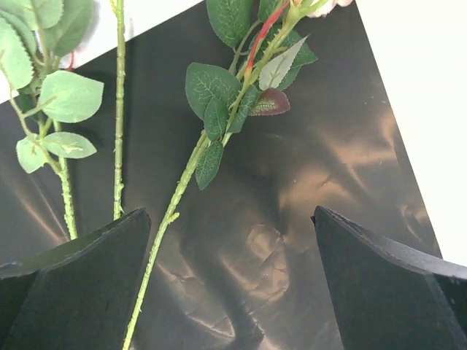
> Point to any leafy stems, then give the depth in cm.
[185, 171], 20.5 centimeters
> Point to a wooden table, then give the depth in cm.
I don't see a wooden table.
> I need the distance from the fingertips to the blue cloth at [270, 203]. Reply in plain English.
I can't find the blue cloth in this picture.
